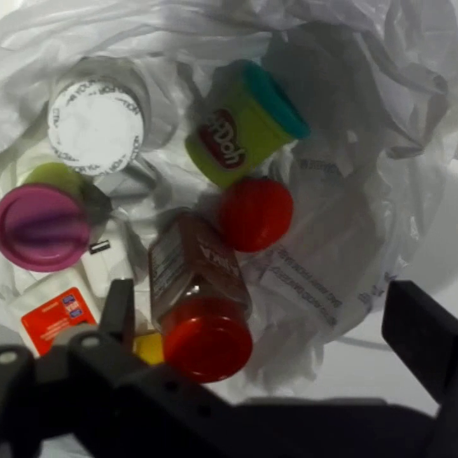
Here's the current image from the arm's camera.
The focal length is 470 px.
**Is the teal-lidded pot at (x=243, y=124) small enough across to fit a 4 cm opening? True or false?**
False

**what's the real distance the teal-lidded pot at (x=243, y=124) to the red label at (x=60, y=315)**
15.9 cm

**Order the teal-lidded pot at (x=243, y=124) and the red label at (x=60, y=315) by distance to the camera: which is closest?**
The teal-lidded pot

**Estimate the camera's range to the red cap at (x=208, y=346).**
22.2 cm

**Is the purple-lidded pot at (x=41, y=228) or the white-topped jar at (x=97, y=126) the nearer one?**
The white-topped jar

